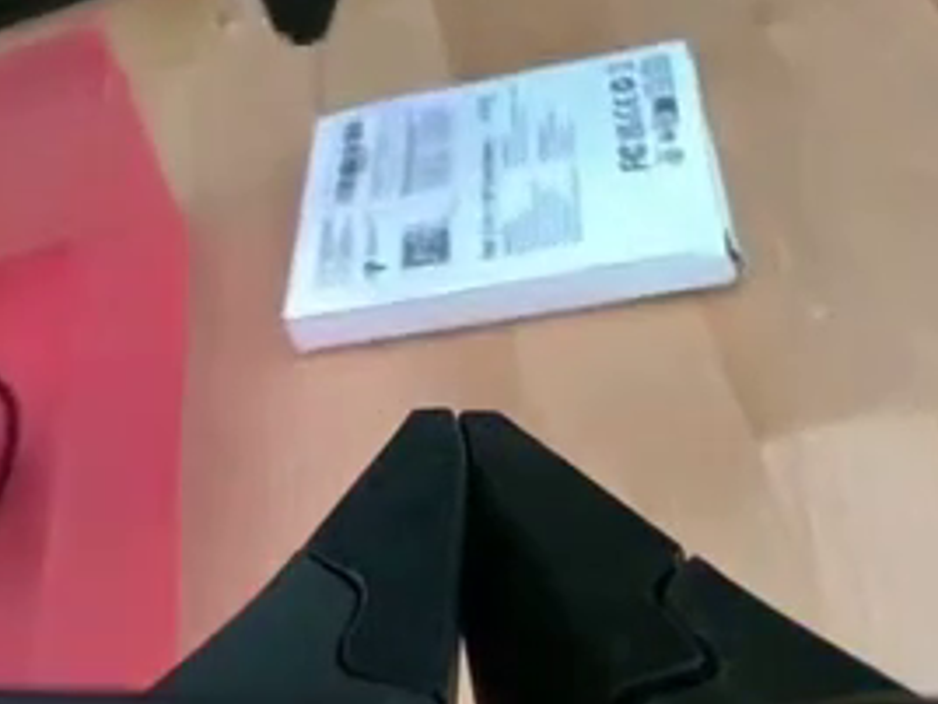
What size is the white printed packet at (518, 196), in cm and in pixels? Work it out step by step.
Physical size ≈ 12.1 cm
Endpoints: (295, 237), (718, 160)
Apparent size = √((718 − 295)² + (237 − 160)²) = 430 px
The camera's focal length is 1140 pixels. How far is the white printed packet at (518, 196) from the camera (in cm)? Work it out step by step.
Depth = focal length × physical size ÷ apparent size = 1140 × 12.1 ÷ 430 = 32.1 cm
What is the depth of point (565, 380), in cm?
28.2
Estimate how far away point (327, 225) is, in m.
0.335
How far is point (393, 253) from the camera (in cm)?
31.9
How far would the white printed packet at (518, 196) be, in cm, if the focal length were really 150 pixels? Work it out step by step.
Depth = focal length × physical size ÷ apparent size = 150 × 12.1 ÷ 430 = 4.2 cm
